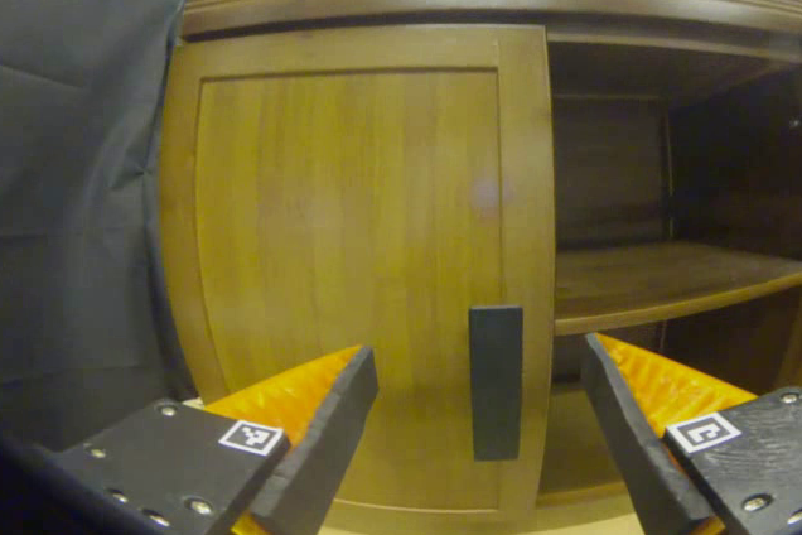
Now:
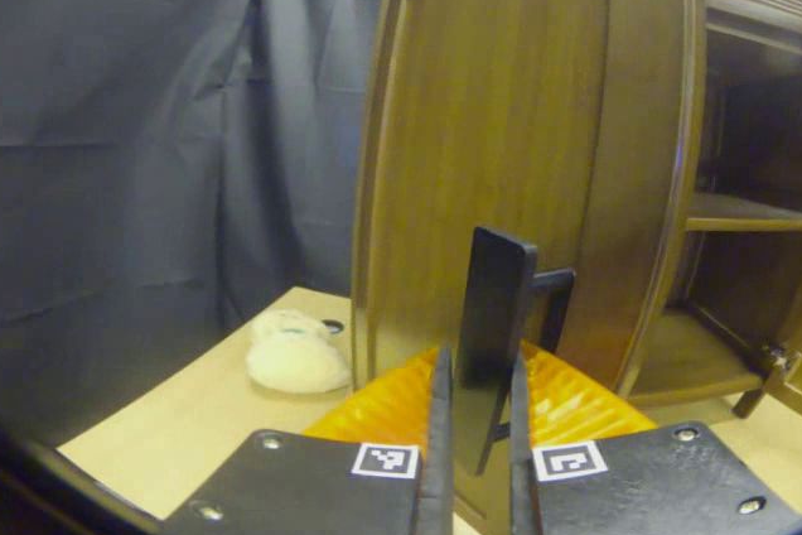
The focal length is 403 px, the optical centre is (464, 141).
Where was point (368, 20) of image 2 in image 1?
hidden
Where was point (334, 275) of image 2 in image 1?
hidden
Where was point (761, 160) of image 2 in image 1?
[720, 197]
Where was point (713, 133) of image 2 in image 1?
[658, 169]
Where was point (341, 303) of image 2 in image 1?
hidden
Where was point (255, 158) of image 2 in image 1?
hidden
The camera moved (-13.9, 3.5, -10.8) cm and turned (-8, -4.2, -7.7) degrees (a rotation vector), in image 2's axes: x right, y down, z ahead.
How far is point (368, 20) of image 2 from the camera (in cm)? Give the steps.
Match in image 1: hidden, so can't triangulate
Depth ≈ 128.9 cm
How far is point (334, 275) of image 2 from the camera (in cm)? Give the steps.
Match in image 1: hidden, so can't triangulate
Depth ≈ 121.6 cm
